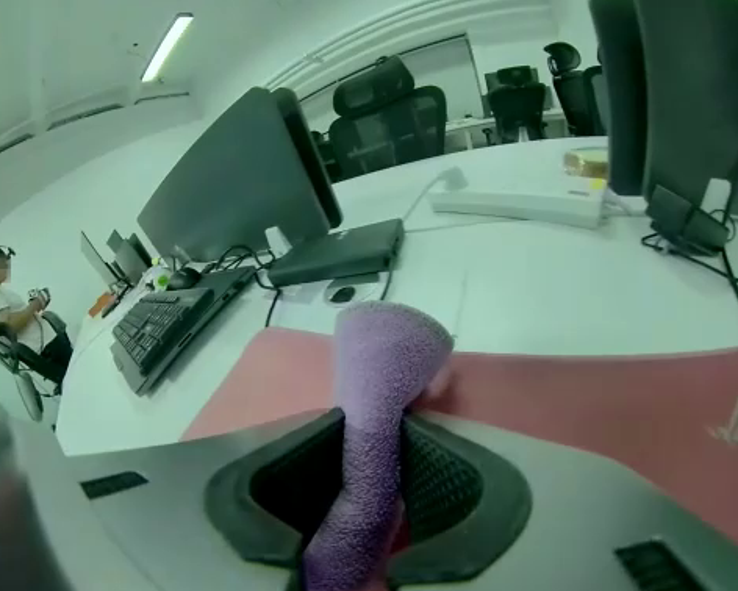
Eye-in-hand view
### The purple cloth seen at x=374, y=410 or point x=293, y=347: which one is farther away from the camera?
point x=293, y=347

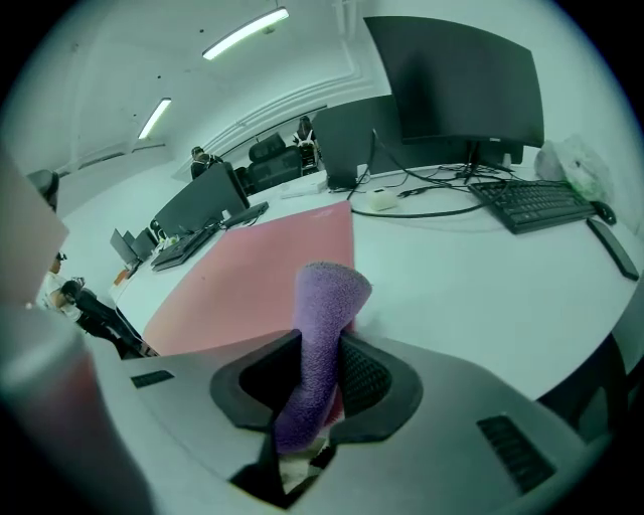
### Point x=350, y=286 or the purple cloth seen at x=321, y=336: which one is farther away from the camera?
point x=350, y=286

